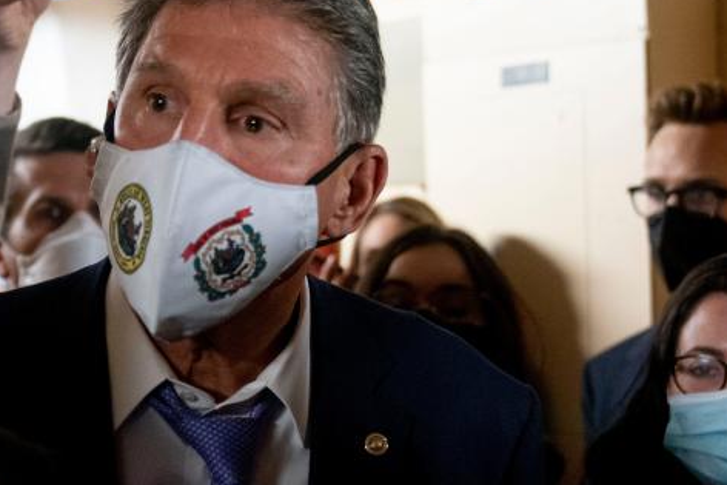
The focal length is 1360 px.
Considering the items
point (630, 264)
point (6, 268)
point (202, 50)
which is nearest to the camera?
point (202, 50)

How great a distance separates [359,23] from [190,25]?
0.19m

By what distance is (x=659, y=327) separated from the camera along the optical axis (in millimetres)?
2426

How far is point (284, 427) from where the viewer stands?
1.44 m

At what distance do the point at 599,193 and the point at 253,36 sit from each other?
2.62 metres

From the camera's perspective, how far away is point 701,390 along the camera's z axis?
2.29 meters

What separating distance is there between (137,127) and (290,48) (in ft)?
0.59

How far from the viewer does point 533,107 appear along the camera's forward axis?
13.2 ft

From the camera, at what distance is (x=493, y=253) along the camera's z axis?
4.17 meters

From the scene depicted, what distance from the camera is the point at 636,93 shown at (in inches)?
149

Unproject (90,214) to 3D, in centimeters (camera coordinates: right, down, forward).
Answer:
(-58, -6, 286)

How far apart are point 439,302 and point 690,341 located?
811 millimetres

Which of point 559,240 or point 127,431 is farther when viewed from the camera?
point 559,240

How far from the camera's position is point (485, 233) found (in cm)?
418

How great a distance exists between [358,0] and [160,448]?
523 mm

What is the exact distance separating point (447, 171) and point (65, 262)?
5.96 feet

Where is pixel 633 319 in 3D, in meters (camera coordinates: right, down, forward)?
(0.74, 0.21, 3.82)

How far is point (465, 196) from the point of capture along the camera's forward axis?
4.21 meters

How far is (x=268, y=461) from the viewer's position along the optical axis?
4.71 feet

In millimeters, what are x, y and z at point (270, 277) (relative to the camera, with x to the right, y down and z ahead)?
(-98, 37, 1432)

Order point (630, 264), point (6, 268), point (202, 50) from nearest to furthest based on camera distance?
point (202, 50) → point (6, 268) → point (630, 264)

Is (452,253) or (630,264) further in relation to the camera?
(630,264)

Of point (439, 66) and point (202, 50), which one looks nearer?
point (202, 50)
